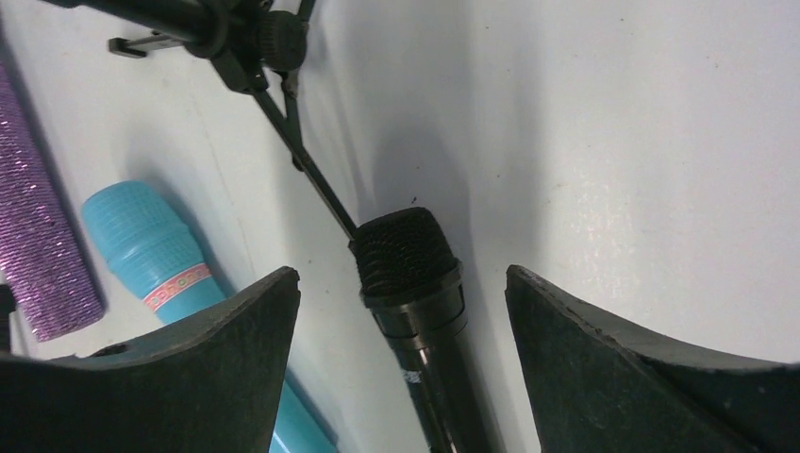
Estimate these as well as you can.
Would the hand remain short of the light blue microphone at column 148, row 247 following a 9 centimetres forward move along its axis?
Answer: no
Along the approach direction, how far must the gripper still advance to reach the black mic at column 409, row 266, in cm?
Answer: 1.6
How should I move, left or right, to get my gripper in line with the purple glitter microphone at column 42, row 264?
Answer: left
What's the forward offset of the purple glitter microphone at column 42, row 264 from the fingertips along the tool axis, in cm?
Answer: 6.0
